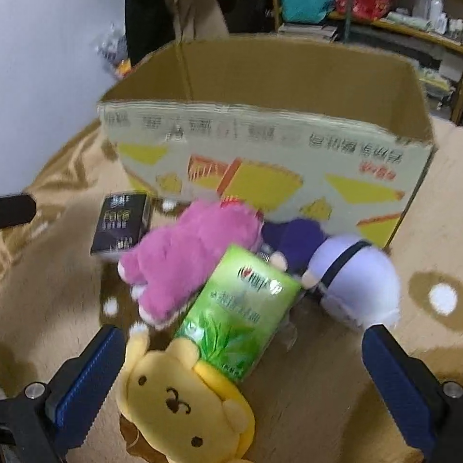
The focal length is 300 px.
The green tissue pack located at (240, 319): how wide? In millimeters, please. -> About 53 millimeters.
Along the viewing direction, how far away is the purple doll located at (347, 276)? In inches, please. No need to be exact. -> About 7 inches.
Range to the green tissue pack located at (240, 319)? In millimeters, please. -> About 175 millimeters.
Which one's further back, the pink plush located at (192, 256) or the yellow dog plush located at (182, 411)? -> The pink plush.
